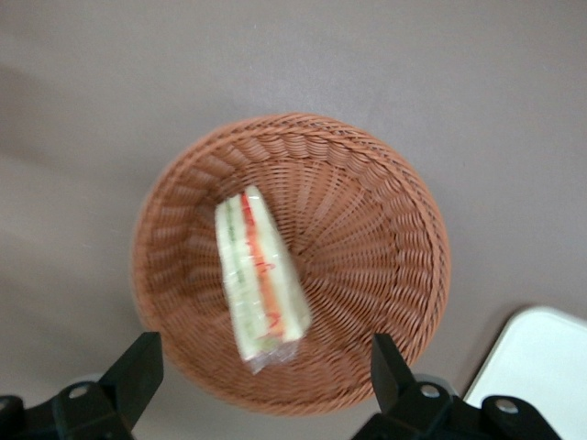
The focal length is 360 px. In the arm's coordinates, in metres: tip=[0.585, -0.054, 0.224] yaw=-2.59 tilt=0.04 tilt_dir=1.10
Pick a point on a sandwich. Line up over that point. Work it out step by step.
Sandwich: pixel (259, 273)
Spot straight below the gripper: (286, 256)
Offset right in the picture ≈ -0.021 m
Offset up in the picture ≈ -0.009 m
Picture right, in the arm's axes = (cos(yaw), sin(yaw)) = (cos(-2.59), sin(-2.59)) = (-0.852, -0.524)
Picture up, in the arm's axes = (-sin(yaw), cos(yaw)) = (0.524, -0.852)
Move = offset right × picture right + offset up × picture up = -0.021 × (-0.852, -0.524) + (-0.009) × (0.524, -0.852) = (0.013, 0.019) m
Target = tip + move = (0.585, -0.054) + (0.013, 0.019) = (0.598, -0.035) m
Length of the move = √(0.013² + 0.019²) = 0.023 m
Lined up to begin with (within 0.02 m)? 0.023 ≥ 0.02, so no
